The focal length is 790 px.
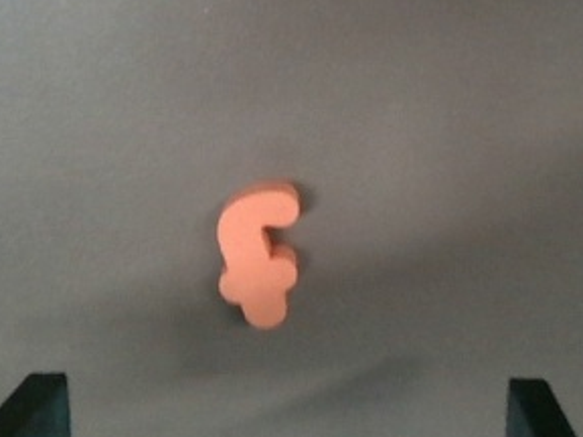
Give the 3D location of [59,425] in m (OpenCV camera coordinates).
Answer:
(-0.043, 0.038, 0.155)

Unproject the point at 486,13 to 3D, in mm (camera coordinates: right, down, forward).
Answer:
(40, -42, 155)

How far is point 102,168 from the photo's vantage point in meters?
0.170

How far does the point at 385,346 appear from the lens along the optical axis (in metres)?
0.183

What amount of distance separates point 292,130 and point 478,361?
2.75 inches

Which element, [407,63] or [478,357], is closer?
[407,63]

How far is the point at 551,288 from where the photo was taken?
177 mm

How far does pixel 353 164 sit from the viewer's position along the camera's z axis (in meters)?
0.168

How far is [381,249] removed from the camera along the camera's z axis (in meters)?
0.175

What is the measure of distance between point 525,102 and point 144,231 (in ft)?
0.284

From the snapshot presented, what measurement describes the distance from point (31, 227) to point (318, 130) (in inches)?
2.60

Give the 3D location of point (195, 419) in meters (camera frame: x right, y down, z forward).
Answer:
(-0.022, 0.046, 0.192)

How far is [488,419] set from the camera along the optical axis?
0.623ft

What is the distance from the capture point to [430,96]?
16.2 centimetres

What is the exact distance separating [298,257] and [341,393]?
0.036m

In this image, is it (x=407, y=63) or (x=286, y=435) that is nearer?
(x=407, y=63)

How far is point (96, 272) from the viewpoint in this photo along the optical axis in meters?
0.179

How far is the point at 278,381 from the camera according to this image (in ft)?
0.616

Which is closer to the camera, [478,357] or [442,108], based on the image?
[442,108]

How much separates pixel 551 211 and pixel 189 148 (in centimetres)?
8.0

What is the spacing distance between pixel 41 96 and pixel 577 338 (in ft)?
0.428
